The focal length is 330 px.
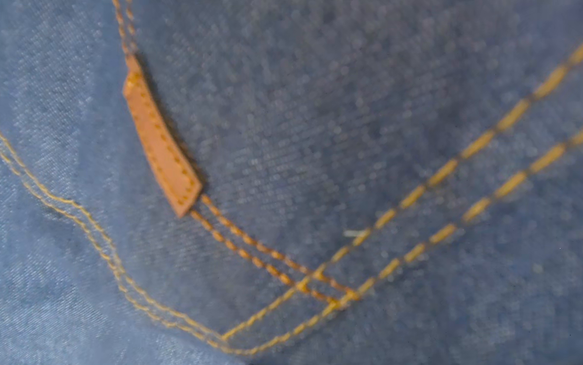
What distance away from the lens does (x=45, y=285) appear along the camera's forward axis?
0.142 metres

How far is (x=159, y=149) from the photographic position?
0.265 feet

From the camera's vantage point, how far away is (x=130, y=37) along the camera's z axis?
7.7 cm

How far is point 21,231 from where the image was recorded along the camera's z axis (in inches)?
5.30

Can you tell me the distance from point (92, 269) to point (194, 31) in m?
0.092

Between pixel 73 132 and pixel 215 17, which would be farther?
pixel 73 132

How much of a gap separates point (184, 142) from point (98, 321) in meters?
0.096

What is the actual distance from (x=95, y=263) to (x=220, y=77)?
8.6 centimetres

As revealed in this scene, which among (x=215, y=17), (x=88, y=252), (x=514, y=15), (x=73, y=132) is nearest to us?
(x=514, y=15)

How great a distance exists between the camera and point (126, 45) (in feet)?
0.257

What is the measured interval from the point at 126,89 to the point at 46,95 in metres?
0.031

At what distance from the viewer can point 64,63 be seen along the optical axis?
0.091 m

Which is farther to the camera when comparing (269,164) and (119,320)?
(119,320)

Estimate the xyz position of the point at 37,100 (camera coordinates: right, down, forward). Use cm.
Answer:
(-6.8, -2.1, 10.0)

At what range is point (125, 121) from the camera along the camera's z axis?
86mm

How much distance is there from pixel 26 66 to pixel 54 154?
22mm

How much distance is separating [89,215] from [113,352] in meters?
0.063

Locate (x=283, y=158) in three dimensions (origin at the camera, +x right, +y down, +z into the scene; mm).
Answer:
(-1, -4, 65)

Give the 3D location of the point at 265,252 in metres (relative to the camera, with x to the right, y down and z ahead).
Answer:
(-0.005, 0.015, 0.075)

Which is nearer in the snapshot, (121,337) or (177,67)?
(177,67)

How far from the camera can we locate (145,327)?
119 mm

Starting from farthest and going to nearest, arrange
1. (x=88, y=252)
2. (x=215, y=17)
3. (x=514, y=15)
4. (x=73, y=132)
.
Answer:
1. (x=88, y=252)
2. (x=73, y=132)
3. (x=215, y=17)
4. (x=514, y=15)

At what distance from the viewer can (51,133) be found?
0.102 meters
